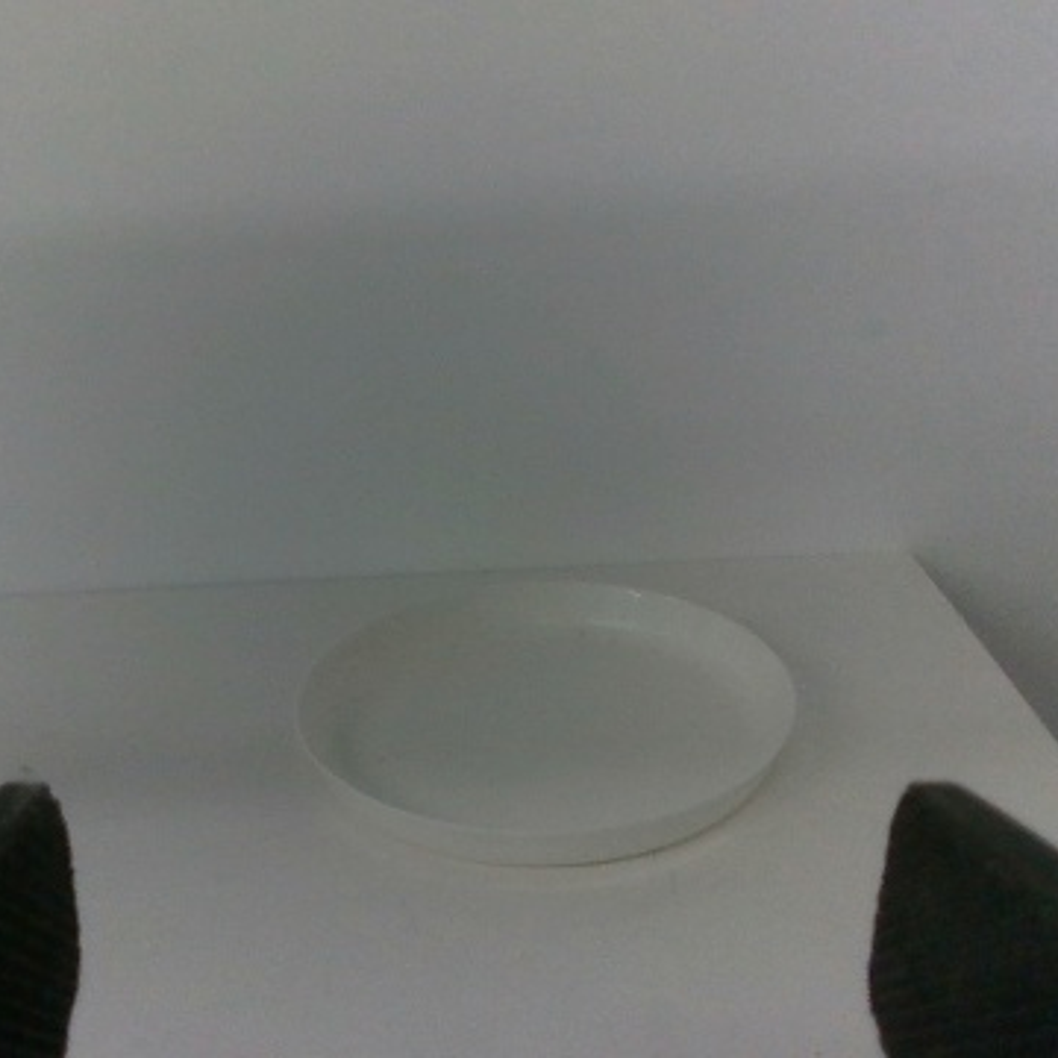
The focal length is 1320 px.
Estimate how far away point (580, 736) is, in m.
0.50
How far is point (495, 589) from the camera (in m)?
0.58
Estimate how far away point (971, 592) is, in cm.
65.2
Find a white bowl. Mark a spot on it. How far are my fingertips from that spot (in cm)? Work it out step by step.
Where the fingertips would meet: at (468, 894), depth ≈ 11.9 cm
White bowl: at (545, 715), depth ≈ 51.8 cm
Ahead = object depth − fingertip depth = 51.8 − 11.9 = 39.9 cm
Right of the fingertips ≈ 5.5 cm
Down from the fingertips ≈ 3.8 cm
Total distance = √(ahead² + right² + down²) = √(39.9² + 5.5² + 3.8²) = 40.5 cm
